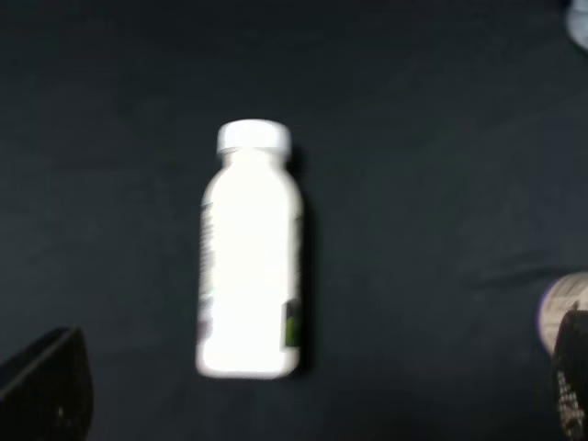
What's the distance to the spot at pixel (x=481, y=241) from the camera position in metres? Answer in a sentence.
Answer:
As far as I can tell, the spot at pixel (x=481, y=241) is 0.382 m from the camera.
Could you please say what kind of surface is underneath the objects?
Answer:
A dark, black surface
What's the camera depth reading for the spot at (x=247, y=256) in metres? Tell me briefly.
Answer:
The camera depth at the spot at (x=247, y=256) is 0.319 m.
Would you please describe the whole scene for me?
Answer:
A white capped bottle lies on a dark surface, seen from above. Parts of two other pale objects show at the right edge, one near the top and one lower down. Dark gripper fingers are visible in the bottom corners.
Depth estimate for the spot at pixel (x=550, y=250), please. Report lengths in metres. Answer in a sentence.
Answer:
From the lens, the spot at pixel (x=550, y=250) is about 0.384 m away.
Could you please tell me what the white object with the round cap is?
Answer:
A white bottle
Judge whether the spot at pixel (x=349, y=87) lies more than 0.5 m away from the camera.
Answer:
No.
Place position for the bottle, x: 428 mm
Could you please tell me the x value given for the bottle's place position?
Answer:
The x value given for the bottle's place position is 428 mm.
